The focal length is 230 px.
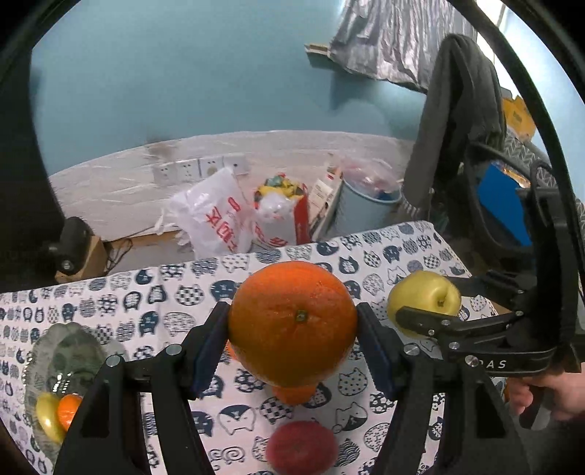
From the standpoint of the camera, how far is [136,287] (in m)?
0.277

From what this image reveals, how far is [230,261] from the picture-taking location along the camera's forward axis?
1.089ft

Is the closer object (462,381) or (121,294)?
(462,381)

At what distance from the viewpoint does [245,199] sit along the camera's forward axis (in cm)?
77.4

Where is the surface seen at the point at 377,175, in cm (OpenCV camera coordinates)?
(30.1, -25.0, 71.6)

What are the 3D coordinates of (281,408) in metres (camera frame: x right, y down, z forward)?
(-0.012, 0.190, 0.214)

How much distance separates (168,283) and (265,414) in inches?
8.74

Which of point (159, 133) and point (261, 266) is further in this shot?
point (159, 133)

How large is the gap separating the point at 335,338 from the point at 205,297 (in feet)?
0.814

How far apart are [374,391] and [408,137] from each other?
3.356ft

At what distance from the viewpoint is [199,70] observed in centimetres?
47.2

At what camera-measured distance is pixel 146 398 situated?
0.175 metres

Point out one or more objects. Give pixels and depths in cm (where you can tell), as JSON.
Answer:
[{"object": "red apple", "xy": [301, 451]}, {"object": "glass dish", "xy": [61, 365]}, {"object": "small orange", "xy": [293, 394], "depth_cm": 19.7}, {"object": "large round orange", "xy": [292, 323], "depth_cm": 8.9}]

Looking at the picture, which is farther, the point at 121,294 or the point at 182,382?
the point at 121,294

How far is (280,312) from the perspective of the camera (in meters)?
0.091

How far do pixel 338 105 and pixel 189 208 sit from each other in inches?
24.58

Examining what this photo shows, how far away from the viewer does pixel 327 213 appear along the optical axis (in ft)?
2.756

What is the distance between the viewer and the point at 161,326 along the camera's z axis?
24.0 cm
